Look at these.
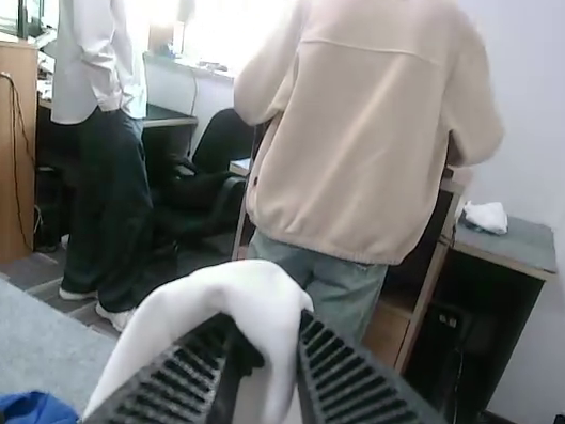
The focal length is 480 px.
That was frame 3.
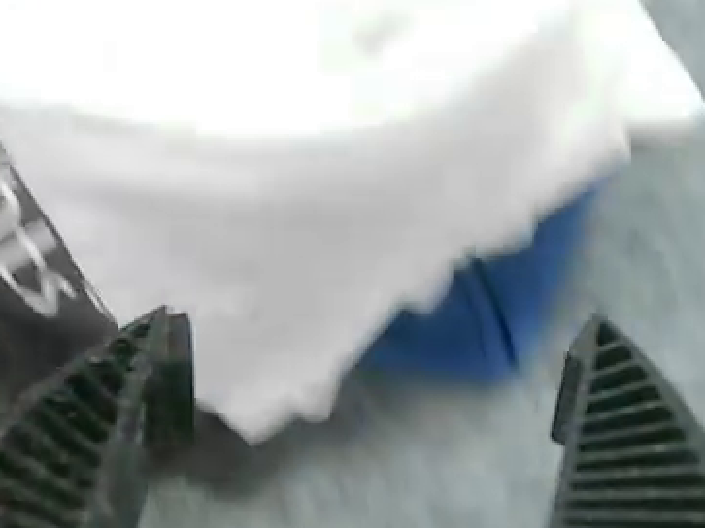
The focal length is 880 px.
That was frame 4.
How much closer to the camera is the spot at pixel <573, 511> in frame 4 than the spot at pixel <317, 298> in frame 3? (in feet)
3.3 feet.
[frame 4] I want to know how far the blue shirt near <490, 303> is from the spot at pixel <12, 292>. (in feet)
0.4 feet.
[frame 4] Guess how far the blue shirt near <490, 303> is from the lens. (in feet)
0.8 feet.
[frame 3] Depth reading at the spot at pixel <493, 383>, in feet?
5.2 feet.
